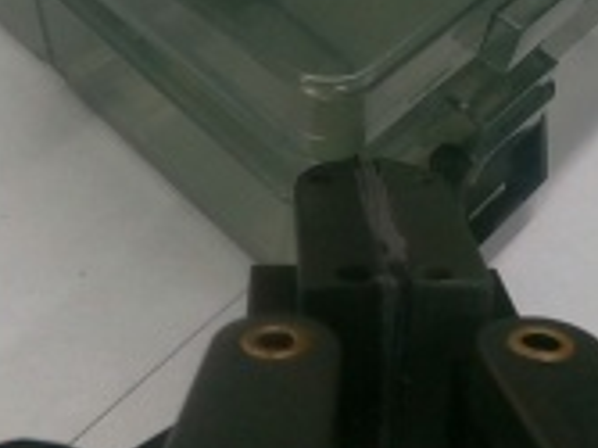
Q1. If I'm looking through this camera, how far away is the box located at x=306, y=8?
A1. 16.8 centimeters

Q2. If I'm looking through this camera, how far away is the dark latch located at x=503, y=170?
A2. 13.3 centimeters

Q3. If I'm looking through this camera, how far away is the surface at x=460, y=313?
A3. 8.1 centimeters

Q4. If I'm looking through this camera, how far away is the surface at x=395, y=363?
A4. 8.3 centimeters

